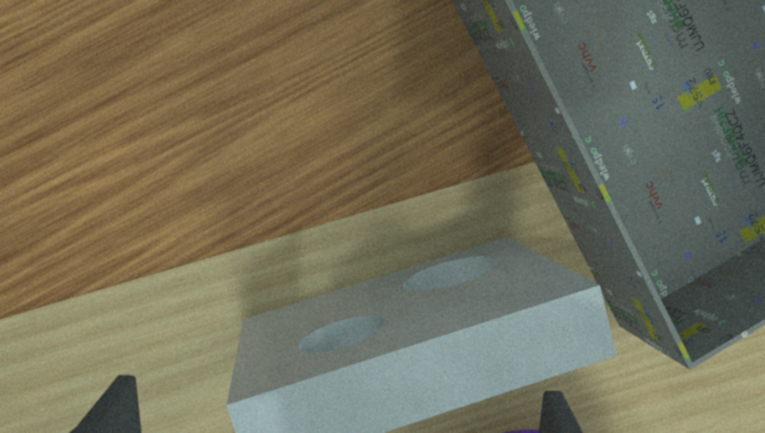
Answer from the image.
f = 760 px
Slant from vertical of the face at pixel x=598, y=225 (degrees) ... 0°
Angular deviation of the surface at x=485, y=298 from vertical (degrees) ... 0°
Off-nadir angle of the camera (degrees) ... 10°
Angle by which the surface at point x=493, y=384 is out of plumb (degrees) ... 90°
